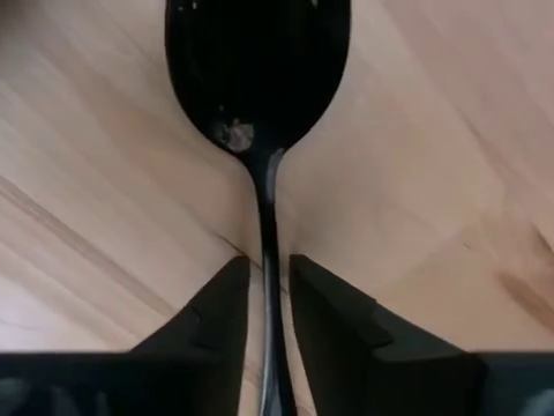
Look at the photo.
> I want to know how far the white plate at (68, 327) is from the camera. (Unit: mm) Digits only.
Not in the image
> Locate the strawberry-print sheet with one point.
Strawberry-print sheet not visible
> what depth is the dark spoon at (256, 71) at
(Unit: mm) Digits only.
87
